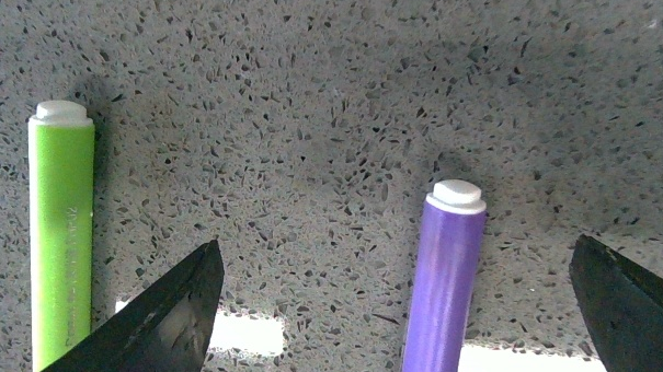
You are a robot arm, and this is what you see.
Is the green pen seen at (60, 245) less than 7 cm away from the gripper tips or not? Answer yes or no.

No.

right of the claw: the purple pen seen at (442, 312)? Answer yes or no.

Yes.

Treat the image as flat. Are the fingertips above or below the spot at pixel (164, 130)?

Below.

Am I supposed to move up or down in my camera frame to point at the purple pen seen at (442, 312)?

Down.

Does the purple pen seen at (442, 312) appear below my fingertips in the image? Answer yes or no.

Yes.

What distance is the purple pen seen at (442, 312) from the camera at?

Around 11.3 cm.

